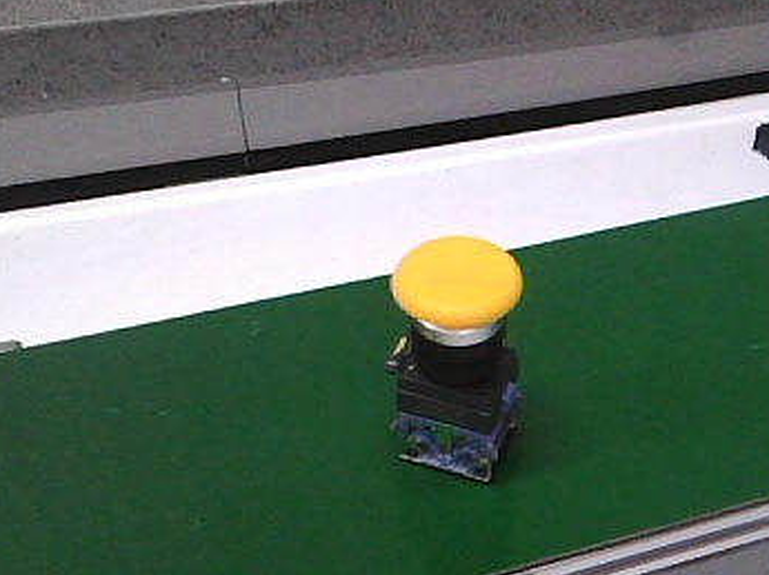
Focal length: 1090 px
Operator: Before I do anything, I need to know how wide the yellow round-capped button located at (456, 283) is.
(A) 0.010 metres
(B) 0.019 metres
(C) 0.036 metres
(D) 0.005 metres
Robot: C
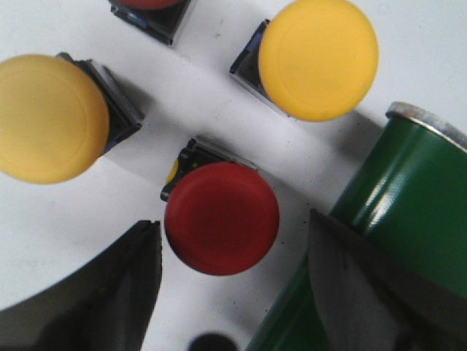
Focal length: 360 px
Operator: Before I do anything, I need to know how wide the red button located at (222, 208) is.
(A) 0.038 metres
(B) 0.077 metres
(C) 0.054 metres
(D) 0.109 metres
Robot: A
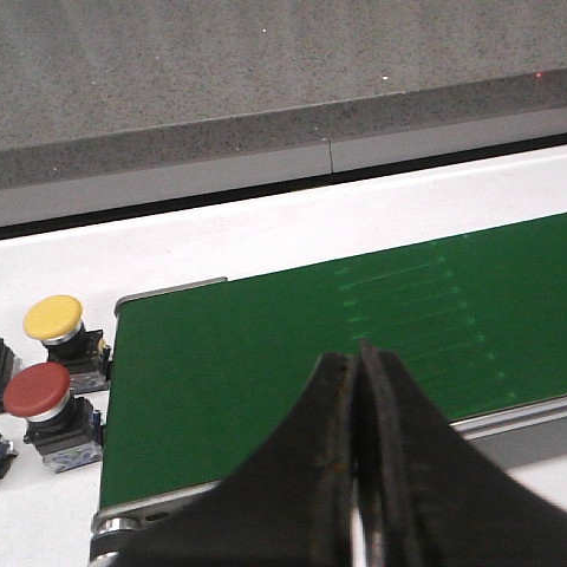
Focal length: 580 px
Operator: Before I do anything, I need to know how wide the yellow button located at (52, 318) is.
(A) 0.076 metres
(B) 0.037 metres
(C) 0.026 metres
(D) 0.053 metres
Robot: B
